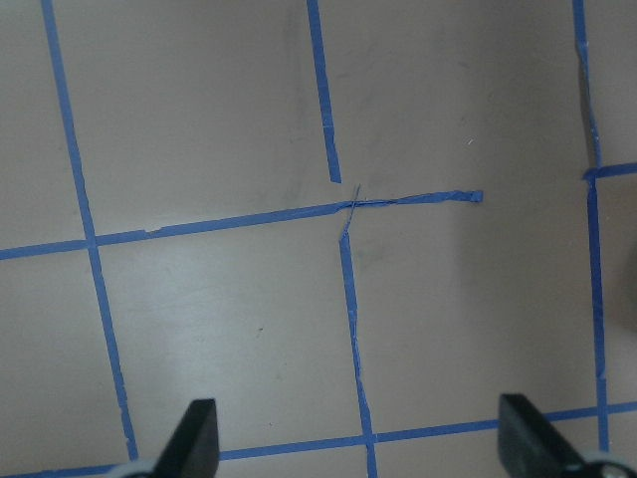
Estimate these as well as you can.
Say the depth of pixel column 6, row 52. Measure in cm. ~42.9 cm
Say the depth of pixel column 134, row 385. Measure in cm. ~47.6 cm
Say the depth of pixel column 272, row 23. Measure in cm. ~42.4 cm
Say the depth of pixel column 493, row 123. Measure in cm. ~43.3 cm
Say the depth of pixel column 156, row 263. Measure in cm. ~45.7 cm
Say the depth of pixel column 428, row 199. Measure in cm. ~44.4 cm
